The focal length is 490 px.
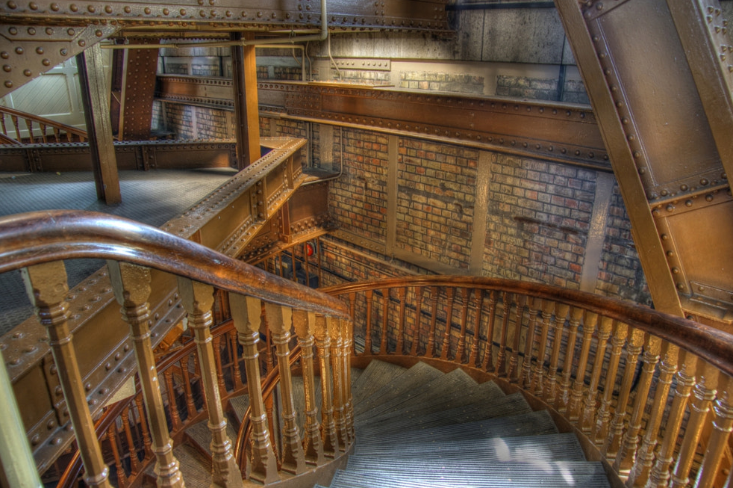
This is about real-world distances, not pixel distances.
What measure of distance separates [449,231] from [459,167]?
85cm

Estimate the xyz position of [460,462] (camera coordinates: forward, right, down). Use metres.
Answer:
(2.81, 0.54, 1.25)

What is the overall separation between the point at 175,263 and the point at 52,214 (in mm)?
322

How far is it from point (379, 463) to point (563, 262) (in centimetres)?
351

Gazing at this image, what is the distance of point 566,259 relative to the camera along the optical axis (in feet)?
17.5

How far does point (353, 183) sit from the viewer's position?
24.3ft

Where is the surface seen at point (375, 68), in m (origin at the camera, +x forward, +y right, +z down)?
(6.72, 0.12, -2.39)

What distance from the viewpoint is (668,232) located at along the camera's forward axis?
301 cm

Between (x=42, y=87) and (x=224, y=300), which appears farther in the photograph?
(x=42, y=87)

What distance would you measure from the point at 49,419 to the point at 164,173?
4699 mm

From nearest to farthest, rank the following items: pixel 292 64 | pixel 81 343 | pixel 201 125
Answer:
pixel 81 343 < pixel 292 64 < pixel 201 125

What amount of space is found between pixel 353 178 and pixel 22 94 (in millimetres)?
8389

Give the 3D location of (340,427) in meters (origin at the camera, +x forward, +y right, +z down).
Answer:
(2.59, -0.14, 0.97)

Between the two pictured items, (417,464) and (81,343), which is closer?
(81,343)

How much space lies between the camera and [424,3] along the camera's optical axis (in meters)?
5.68

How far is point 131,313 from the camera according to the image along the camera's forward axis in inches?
49.6

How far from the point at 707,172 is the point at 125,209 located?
14.8ft

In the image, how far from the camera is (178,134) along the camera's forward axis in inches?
431

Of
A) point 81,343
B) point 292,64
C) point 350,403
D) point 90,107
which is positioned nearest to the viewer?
point 81,343

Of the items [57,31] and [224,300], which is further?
[224,300]

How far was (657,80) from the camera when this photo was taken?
2.84 metres

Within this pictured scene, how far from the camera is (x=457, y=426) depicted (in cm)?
328

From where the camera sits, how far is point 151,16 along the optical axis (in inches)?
138
